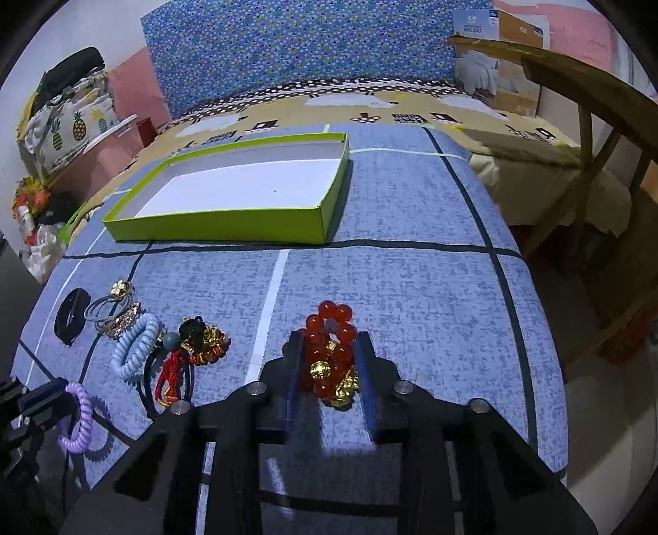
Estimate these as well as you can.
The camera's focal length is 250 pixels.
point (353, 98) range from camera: 80.1 centimetres
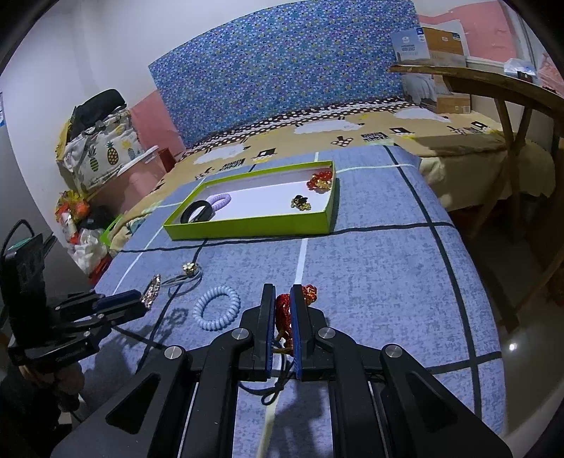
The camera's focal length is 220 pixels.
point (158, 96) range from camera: 121.3 centimetres
